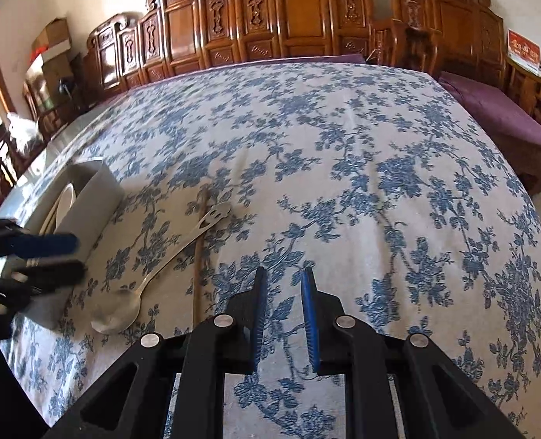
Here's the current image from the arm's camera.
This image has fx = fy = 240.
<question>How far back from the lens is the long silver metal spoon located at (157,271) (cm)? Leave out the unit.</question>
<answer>18.6</answer>
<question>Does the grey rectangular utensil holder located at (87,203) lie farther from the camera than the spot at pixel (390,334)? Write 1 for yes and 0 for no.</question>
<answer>1</answer>
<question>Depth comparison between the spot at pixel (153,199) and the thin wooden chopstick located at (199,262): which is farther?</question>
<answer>spot at pixel (153,199)</answer>
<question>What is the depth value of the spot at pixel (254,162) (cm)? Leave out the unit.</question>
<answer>26.0</answer>
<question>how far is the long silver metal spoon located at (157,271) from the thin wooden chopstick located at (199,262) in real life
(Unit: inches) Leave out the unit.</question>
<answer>1.6</answer>
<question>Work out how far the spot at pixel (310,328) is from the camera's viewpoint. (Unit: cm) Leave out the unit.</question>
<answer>7.9</answer>
